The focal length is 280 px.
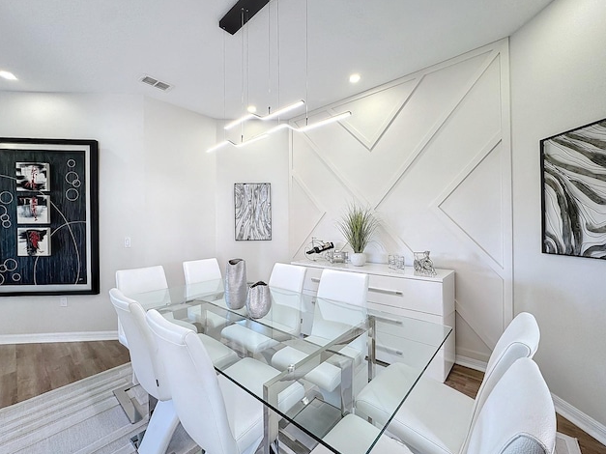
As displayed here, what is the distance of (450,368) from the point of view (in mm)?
2627

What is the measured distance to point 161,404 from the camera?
170 cm

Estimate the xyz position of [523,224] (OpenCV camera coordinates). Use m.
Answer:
(1.86, -0.02, 2.35)

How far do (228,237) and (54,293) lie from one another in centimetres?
213

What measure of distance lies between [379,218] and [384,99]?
1.38 metres

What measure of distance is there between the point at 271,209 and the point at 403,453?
3.41 metres

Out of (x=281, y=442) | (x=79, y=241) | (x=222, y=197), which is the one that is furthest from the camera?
(x=222, y=197)

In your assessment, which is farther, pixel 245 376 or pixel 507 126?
pixel 507 126

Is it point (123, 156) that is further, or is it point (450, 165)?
point (123, 156)

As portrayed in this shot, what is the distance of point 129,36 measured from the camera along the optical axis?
7.72 feet

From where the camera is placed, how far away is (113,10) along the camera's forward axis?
207 centimetres

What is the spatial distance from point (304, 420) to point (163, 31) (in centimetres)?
291

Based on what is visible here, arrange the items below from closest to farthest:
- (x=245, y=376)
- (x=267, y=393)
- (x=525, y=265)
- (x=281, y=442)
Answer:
(x=267, y=393) → (x=245, y=376) → (x=281, y=442) → (x=525, y=265)

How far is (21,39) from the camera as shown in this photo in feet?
7.81

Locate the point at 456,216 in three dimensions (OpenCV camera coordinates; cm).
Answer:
(153, -10, 277)

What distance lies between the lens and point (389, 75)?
303cm

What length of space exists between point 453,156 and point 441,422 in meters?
2.37

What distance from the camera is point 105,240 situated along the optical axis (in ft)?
11.2

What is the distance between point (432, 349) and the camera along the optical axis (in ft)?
5.32

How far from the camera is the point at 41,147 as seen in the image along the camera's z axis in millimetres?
3276

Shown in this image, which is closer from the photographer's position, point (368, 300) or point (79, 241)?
point (368, 300)

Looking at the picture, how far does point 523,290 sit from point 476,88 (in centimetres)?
189

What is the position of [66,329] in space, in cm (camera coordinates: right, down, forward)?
(-286, 124, 336)
